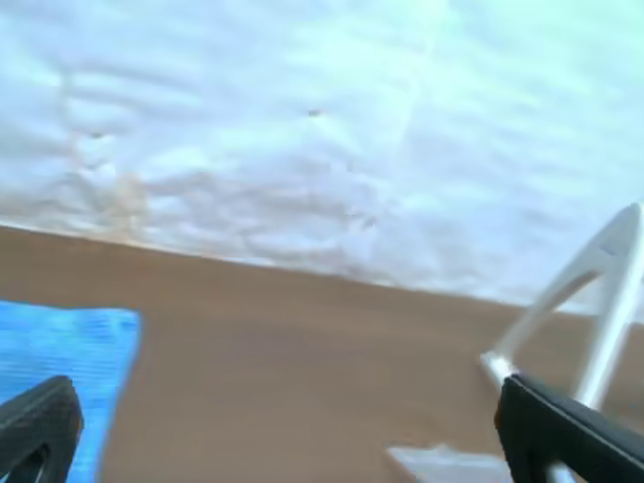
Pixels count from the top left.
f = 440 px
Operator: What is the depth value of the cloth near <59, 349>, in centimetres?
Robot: ~41.7 cm
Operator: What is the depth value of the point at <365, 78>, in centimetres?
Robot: ~62.2 cm
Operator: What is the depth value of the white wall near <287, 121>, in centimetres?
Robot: ~62.4 cm
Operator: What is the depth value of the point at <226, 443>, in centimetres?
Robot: ~38.6 cm
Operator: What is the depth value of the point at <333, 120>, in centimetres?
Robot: ~63.6 cm
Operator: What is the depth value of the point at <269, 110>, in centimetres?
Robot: ~61.2 cm
